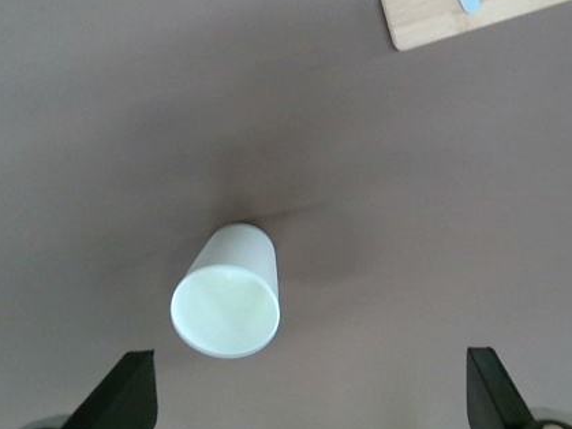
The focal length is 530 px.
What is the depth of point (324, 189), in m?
0.427
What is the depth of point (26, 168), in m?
0.409
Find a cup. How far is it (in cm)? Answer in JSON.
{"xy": [227, 294], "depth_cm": 39.7}
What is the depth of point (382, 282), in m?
0.461
